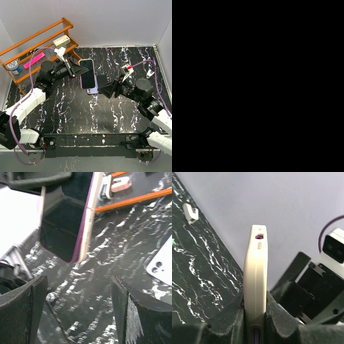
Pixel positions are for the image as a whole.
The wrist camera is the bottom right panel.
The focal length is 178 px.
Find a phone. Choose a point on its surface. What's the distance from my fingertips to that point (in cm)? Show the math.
Where the fingertips would meet: pixel (254, 293), depth ~ 14.9 cm
Phone: pixel (255, 266), depth ~ 9.2 cm
Ahead = object depth - fingertip depth = 9.2 - 14.9 = -5.7 cm
Right of the fingertips ~ 0.1 cm
Down from the fingertips ~ -2.1 cm
Distance = sqrt(ahead**2 + right**2 + down**2) = sqrt((-5.7)**2 + 0.1**2 + (-2.1)**2) = 6.1 cm
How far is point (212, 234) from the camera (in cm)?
69.3
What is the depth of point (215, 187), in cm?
68.6
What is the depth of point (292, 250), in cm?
72.9
